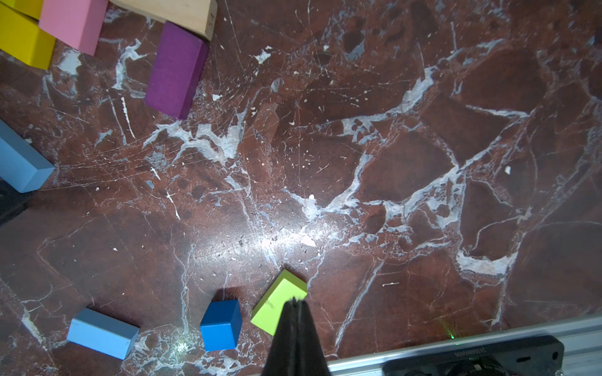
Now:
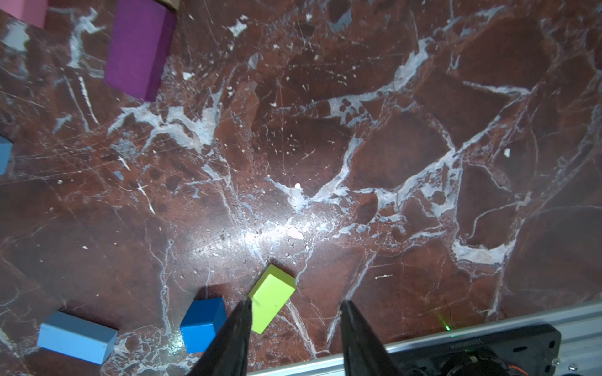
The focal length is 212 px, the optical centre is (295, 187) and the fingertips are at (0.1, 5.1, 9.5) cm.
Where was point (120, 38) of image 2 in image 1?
[160, 64]
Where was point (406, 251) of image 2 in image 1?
[412, 260]
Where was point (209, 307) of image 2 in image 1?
[226, 309]
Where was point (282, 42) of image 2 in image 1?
[301, 69]
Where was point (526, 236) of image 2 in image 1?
[528, 249]
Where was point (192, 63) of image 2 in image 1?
[221, 86]
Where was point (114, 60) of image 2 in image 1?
[154, 83]
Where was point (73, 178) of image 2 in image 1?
[109, 186]
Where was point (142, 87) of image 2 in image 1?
[177, 107]
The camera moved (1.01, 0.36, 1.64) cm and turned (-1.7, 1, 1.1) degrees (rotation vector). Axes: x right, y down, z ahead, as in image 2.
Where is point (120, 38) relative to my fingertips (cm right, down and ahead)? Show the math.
Same point in image 1: (160, 64)
Lens distortion: small
Corrected for the turn = (160, 64) rotated by (1.7, -1, -1.1) degrees = (150, 57)
Disparity in x = 150 - 120 = 30 px
Pixels from centre = 150 - 295 = -145 px
Depth = (focal length * move right - pixels from centre * move ahead) / disparity = (212 * 1.01 - (-145) * 1.64) / 30 = (214.12 - (-237.8)) / 30 = 451.92 / 30 = 15.1 cm
Right of the camera: about -12.6 cm
Down from the camera: about -10.0 cm
Offset = (right, down, depth) - fingertips = (-12.6, -10.0, 15.1) - (0.1, 5.1, 9.5) = (-12.7, -15.1, 5.6) cm
Between the fingers? no
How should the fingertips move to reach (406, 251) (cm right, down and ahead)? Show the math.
Same point in image 1: (412, 260)
Lens distortion: small
Corrected for the turn = (412, 260) rotated by (1.7, -1, -1.1) degrees = (407, 250)
Disparity in x = 407 - 406 = 1 px, too small to triangulate
Estimated depth: about 20.9 cm
Right of the camera: about 11.0 cm
Down from the camera: about 5.9 cm
Offset = (right, down, depth) - fingertips = (11.0, 5.9, 20.9) - (0.1, 5.1, 9.5) = (10.9, 0.8, 11.4) cm
Between the fingers? no
